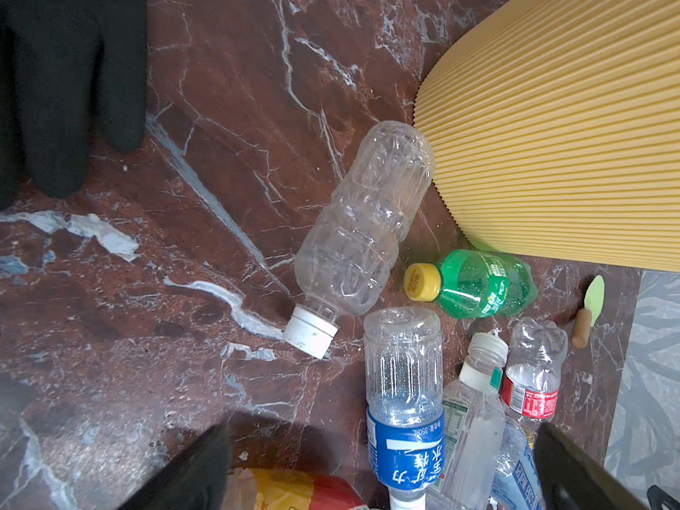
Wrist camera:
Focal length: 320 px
the black glove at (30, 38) is the destination; in depth from the camera, the green Sprite bottle at (479, 285) goes closer
To line up with the black glove, the gripper should sidestep left.
Direction to move the gripper sideways, away from the green Sprite bottle at (479, 285): left.
